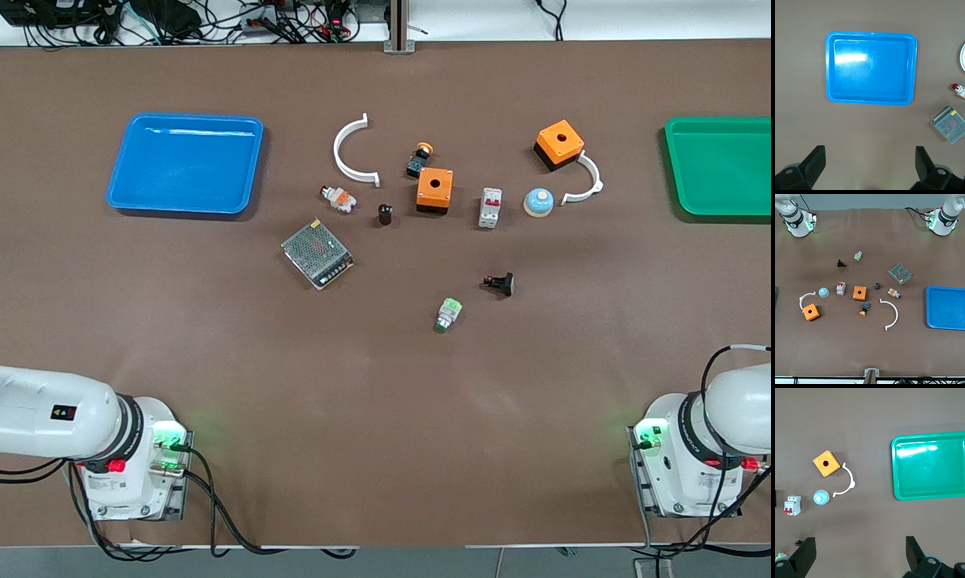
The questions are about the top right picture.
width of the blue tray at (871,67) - 33.5 centimeters
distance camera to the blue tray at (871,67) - 59.8 centimeters
